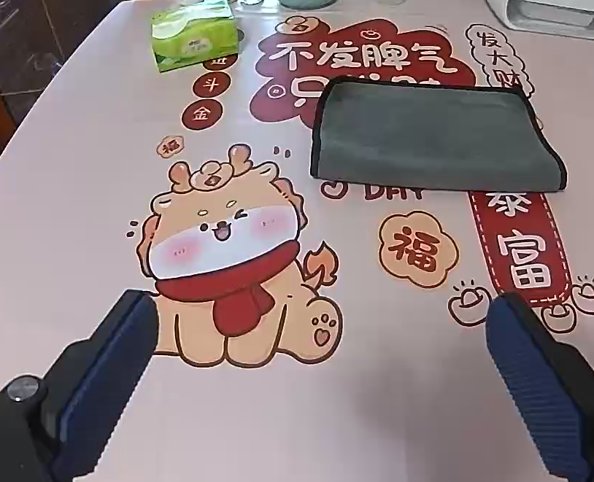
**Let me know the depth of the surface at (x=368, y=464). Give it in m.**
I'd estimate 0.328 m.

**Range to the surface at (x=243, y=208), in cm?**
48.2 cm, roughly.

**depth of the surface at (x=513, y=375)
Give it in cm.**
Close to 9.8 cm.

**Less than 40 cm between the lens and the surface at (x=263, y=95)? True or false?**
false

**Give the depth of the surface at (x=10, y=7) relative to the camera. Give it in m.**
Its depth is about 0.902 m.

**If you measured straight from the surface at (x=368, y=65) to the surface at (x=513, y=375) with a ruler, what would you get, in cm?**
Just about 60.6 cm.

